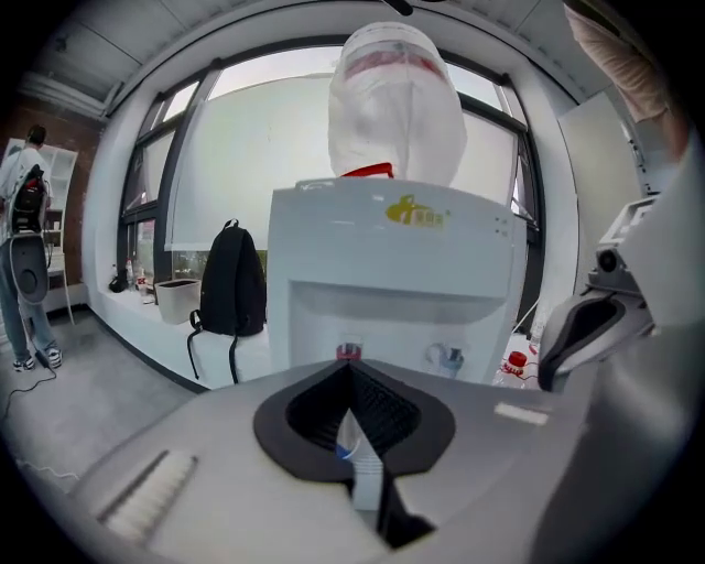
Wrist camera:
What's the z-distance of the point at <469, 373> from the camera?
18.0 centimetres.
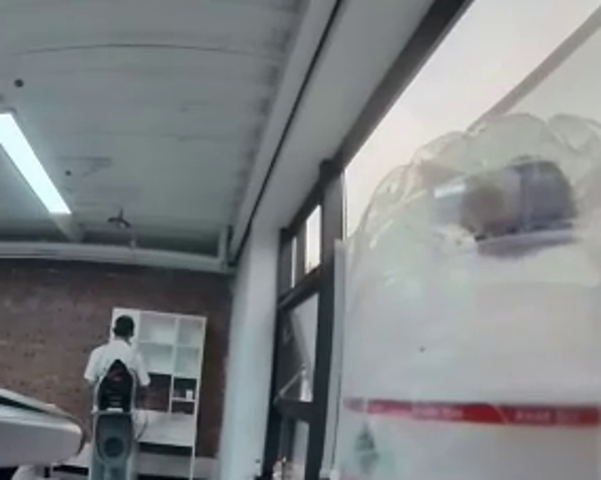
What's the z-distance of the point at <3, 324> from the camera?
261.2 centimetres.
